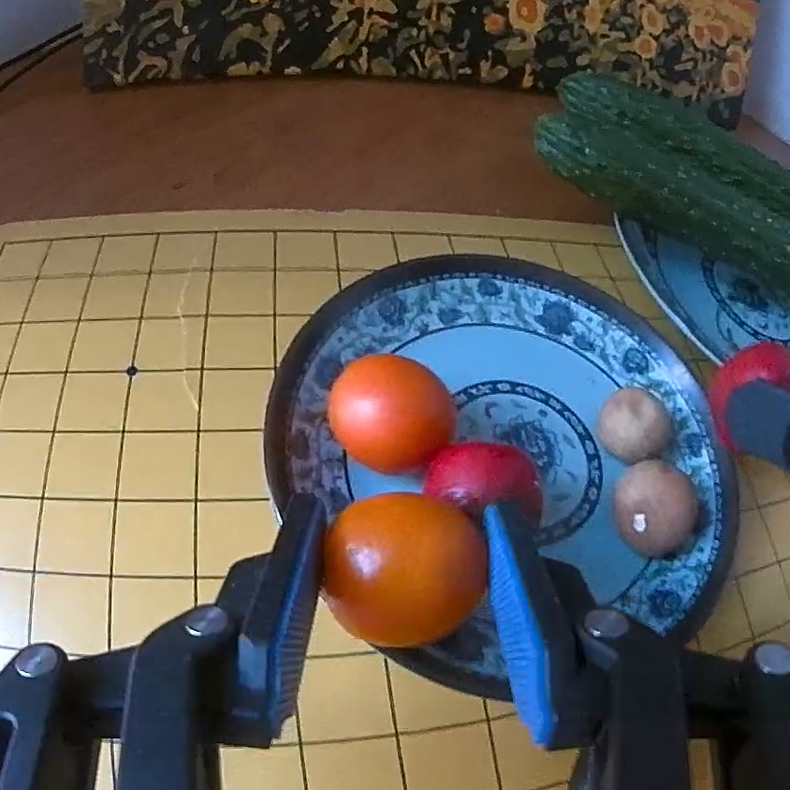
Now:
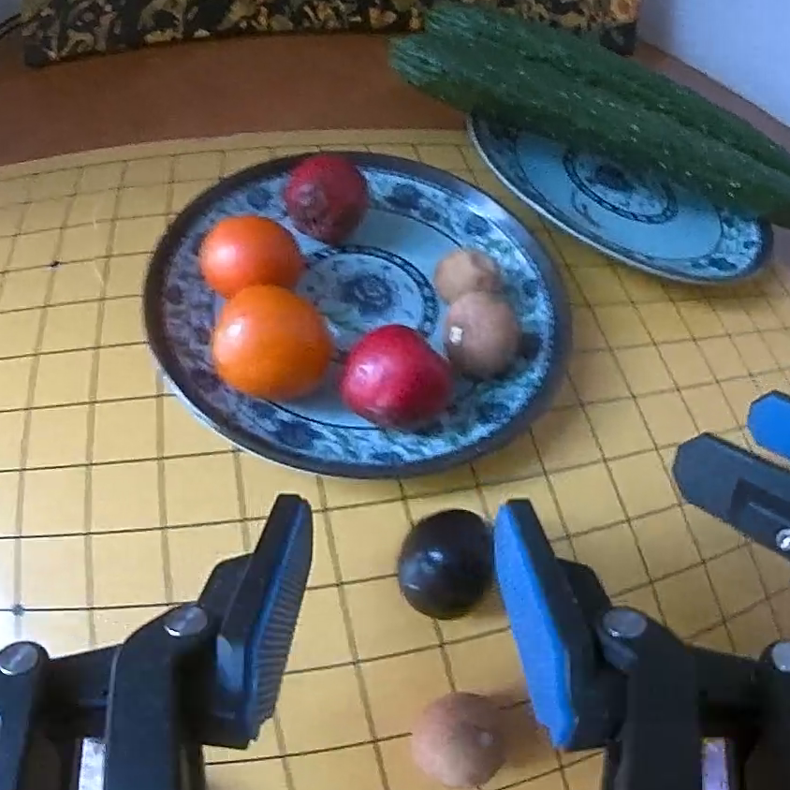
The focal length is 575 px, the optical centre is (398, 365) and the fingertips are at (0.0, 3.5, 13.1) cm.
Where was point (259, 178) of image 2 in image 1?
[394, 284]
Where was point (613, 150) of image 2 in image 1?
[762, 269]
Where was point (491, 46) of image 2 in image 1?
[639, 133]
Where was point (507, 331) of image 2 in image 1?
[684, 506]
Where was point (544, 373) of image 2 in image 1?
[714, 554]
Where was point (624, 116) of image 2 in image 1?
[780, 235]
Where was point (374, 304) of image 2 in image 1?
[535, 463]
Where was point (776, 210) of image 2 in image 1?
out of view
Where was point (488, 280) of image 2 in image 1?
[652, 432]
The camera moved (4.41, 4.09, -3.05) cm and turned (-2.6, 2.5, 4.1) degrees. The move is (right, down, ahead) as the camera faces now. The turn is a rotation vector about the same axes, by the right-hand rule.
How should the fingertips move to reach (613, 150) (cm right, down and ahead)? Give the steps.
Same point in image 1: (762, 269)
Lens distortion: too large to triangulate
Estimated depth ~ 24.8 cm
Right of the camera ~ 10.3 cm
Down from the camera ~ -10.3 cm
From the fingertips = (right, down, depth) - fingertips = (10.3, -10.3, 24.8) - (0.0, 3.5, 13.1) = (10.3, -13.8, 11.7) cm
If I closed now, would that point be between the fingertips? no
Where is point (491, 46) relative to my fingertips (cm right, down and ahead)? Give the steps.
Same point in image 1: (639, 133)
Lens distortion: too large to triangulate
Estimated depth ~ 27.3 cm
Right of the camera ~ 5.1 cm
Down from the camera ~ -17.2 cm
From the fingertips = (right, down, depth) - fingertips = (5.1, -17.2, 27.3) - (0.0, 3.5, 13.1) = (5.1, -20.7, 14.2) cm
If I closed now, would that point be between the fingertips? no
